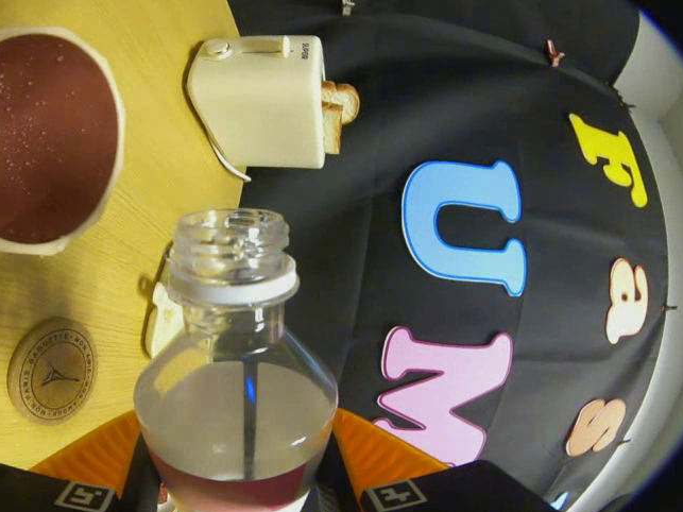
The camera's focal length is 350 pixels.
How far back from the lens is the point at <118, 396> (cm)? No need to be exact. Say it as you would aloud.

twenty-five centimetres

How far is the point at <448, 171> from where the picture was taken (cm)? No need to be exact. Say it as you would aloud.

seventy-six centimetres

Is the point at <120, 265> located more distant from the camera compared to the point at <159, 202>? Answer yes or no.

no

